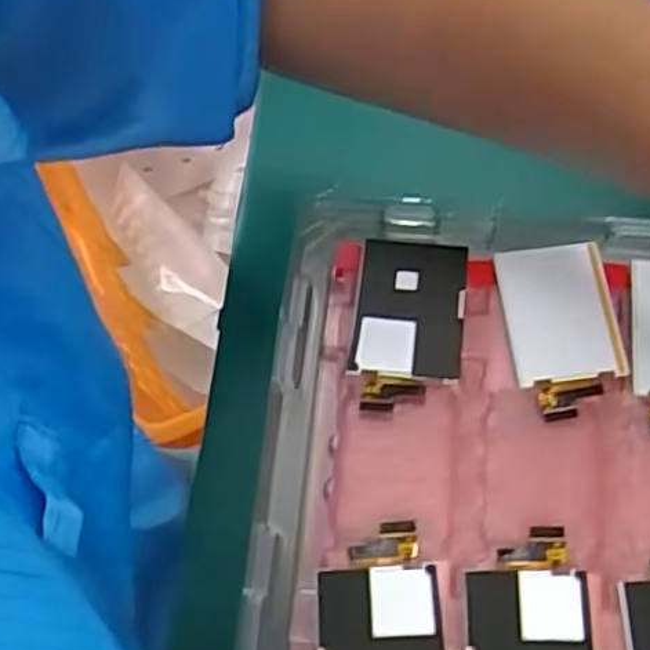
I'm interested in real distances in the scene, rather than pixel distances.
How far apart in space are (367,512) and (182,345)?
651mm

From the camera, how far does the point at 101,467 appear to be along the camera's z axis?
301 mm

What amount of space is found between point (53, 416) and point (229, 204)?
0.675 m

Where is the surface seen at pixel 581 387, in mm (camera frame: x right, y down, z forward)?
(79, 19, 254)

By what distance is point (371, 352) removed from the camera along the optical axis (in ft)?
0.857

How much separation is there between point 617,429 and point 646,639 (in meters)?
0.060

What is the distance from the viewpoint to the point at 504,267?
27.2 centimetres

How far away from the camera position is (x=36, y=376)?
25.9 cm

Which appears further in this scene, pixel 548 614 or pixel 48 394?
pixel 48 394

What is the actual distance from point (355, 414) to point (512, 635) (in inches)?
3.06

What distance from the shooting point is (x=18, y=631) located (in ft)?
0.691

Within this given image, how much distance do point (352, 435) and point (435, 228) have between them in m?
0.081

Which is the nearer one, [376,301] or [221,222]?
[376,301]

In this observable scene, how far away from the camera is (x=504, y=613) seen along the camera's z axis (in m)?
0.230

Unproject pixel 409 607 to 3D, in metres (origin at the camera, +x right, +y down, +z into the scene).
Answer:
(0.024, 0.079, 0.233)

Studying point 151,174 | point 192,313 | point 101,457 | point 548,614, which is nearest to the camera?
point 548,614

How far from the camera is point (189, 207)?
0.951m

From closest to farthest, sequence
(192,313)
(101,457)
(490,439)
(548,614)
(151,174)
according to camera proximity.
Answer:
(548,614)
(490,439)
(101,457)
(192,313)
(151,174)

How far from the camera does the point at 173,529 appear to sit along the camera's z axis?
1.275 ft

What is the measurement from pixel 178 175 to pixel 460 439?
2.616 feet

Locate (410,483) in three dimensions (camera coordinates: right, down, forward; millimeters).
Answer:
(26, 47, 250)

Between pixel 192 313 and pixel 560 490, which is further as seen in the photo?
pixel 192 313

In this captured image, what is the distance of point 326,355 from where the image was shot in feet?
0.896
